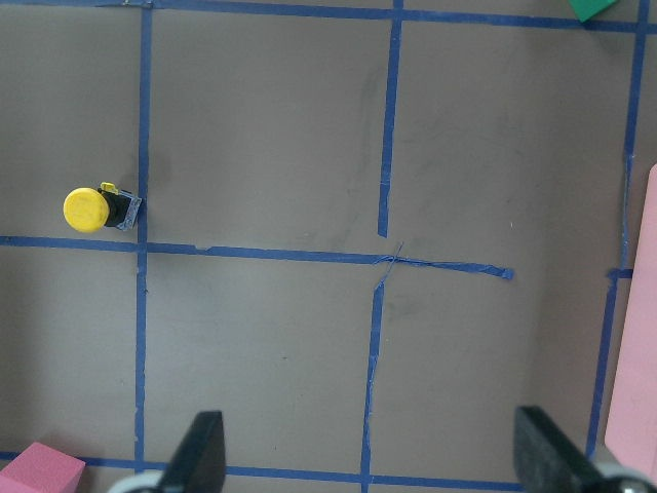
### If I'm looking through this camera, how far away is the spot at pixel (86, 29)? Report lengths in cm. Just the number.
45.8

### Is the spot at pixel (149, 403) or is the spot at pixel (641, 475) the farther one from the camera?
spot at pixel (149, 403)

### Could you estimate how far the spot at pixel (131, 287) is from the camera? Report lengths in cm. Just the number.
48.8

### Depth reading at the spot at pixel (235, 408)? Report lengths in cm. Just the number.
50.1

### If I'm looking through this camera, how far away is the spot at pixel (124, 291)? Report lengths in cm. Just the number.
48.9

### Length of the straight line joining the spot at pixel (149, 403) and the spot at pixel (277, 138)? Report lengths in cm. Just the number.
30.7

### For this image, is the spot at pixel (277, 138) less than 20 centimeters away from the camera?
No.

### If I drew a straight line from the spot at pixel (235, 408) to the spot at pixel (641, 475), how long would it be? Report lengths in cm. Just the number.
38.8

